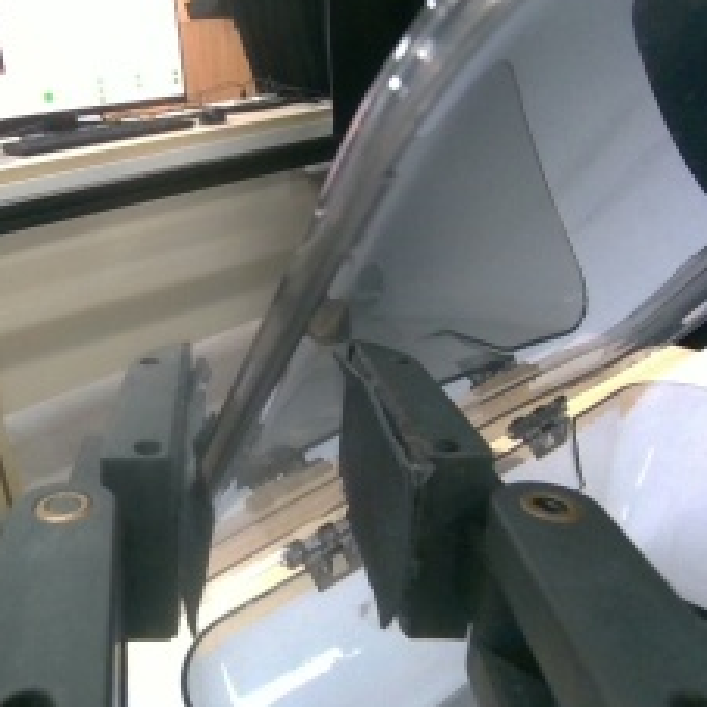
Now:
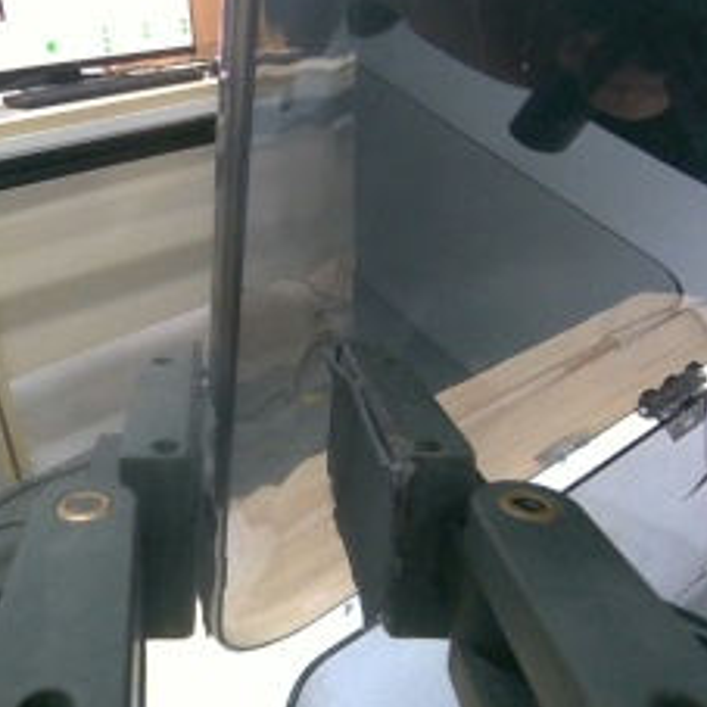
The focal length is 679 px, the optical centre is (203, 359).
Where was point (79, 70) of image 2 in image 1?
[75, 118]
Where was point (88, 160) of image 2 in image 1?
[79, 206]
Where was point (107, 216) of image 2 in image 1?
[100, 257]
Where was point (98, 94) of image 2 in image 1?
[94, 141]
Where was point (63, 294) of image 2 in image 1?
[58, 332]
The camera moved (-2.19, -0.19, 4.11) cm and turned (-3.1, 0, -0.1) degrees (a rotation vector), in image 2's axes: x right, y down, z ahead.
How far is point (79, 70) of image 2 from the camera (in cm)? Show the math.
In image 1: (75, 118)
Lens distortion: small
With the camera's turn undone = (75, 118) rotated by (3.1, 0, 0.1) degrees = (73, 76)
Disparity in x = 73 - 79 = -6 px, too small to triangulate
Estimated depth ≈ 152.9 cm
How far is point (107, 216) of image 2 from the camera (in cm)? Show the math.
In image 1: (100, 257)
Lens distortion: small
With the camera's turn undone = (100, 257) rotated by (3.1, 0, 0.1) degrees = (99, 219)
Disparity in x = 99 - 107 = -8 px, too small to triangulate
Estimated depth ≈ 138.8 cm
